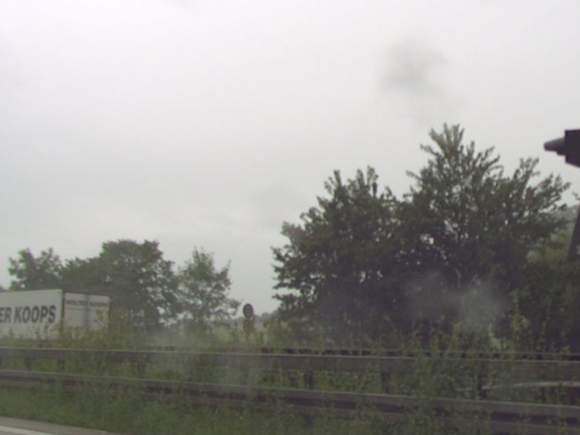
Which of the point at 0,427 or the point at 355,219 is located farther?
the point at 355,219

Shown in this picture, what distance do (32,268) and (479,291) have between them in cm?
4646

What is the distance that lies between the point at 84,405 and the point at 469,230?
2859 centimetres

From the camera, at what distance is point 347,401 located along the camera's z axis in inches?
377

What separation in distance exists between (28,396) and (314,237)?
96.8 feet

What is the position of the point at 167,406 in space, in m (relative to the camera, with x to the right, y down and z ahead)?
(-1.76, 2.68, 12.23)

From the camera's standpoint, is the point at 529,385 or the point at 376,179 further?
the point at 376,179

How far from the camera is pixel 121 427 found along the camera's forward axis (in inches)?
481

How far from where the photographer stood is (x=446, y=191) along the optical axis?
126 ft

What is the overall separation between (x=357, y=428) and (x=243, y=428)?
75.5 inches

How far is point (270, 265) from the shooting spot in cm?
4575

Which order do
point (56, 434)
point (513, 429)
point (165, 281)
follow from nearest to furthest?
1. point (513, 429)
2. point (56, 434)
3. point (165, 281)

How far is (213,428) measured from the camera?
1092 cm

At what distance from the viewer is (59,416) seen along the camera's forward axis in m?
13.6

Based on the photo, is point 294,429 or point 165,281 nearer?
point 294,429

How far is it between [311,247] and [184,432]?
99.6 feet

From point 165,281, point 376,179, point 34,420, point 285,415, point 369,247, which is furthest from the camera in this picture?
point 165,281

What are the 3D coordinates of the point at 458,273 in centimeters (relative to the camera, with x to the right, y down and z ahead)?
(792, 253, 3854)

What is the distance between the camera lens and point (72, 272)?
241ft

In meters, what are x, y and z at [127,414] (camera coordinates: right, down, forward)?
(-2.35, 2.80, 12.37)

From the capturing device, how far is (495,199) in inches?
1448

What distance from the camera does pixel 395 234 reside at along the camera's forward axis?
40.9 m

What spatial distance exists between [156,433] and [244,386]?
1.61 meters
